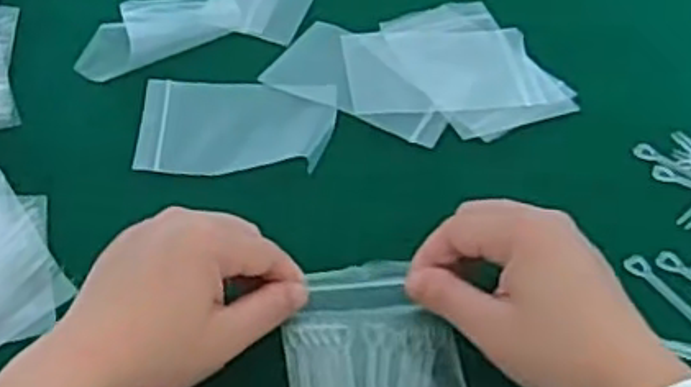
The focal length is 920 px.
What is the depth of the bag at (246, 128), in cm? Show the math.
Edge pixels: (139, 125), (332, 134)
True size ≈ 11.6 cm
Size in the image = √((332 - 139)² + (134 - 125)²) = 193 px
Depth = focal length · true size / size in the image = 920 · 11.6 / 193 = 55.3 cm
